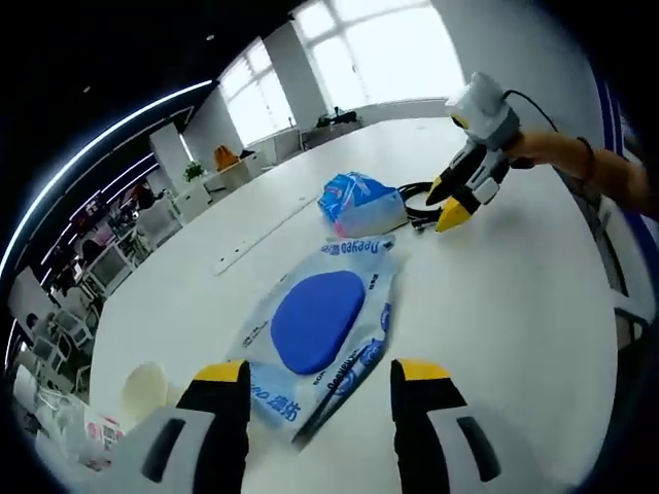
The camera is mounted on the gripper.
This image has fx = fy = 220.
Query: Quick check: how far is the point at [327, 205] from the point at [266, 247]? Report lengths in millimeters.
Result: approximately 129 mm
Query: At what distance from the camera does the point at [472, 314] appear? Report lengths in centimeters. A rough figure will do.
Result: approximately 16 cm
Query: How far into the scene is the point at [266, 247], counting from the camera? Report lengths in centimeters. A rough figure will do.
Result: approximately 37 cm
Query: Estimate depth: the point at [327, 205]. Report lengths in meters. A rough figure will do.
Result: approximately 0.35 m
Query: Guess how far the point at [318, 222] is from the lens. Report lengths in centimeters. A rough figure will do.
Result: approximately 38 cm
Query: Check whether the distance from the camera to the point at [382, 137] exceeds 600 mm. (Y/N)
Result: Y
